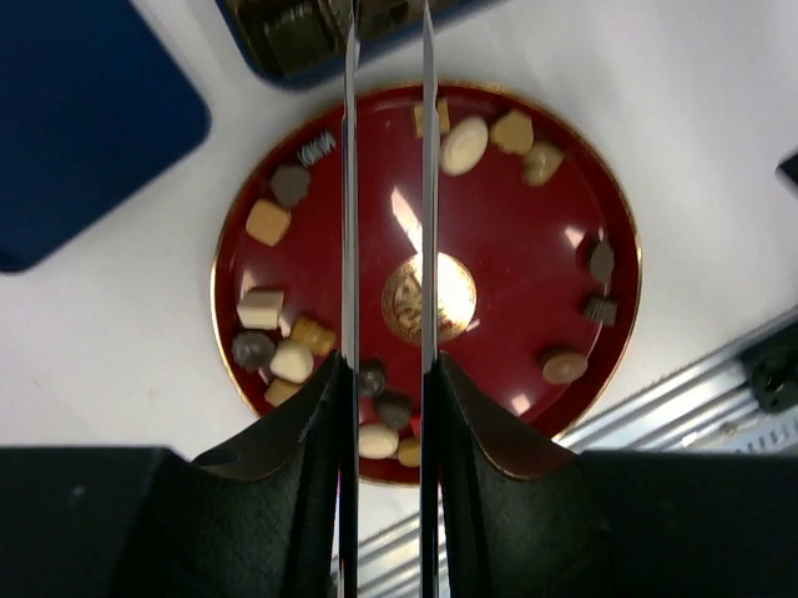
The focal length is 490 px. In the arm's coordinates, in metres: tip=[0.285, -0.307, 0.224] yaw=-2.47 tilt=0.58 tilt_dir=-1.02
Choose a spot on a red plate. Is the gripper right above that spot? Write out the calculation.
Red plate: at (516, 285)
Where the gripper would land: (369, 239)
Offset right in the image: about 0.109 m
Offset up in the image: about -0.037 m
Image right, in the arm's axes = (cos(yaw), sin(yaw)) = (cos(-2.47), sin(-2.47)) = (-0.783, -0.622)
Image up, in the arm's axes = (-sin(yaw), cos(yaw)) = (0.622, -0.783)
Move = offset right * image right + offset up * image up = 0.109 * (-0.783, -0.622) + (-0.037) * (0.622, -0.783) = (-0.108, -0.039) m
New position = tip + move = (0.285, -0.307) + (-0.108, -0.039) = (0.177, -0.346) m
Distance to move = sqrt((-0.108)^2 + (-0.039)^2) = 0.115 m
Lined up (within 0.02 m)? 0.115 >= 0.02, so no
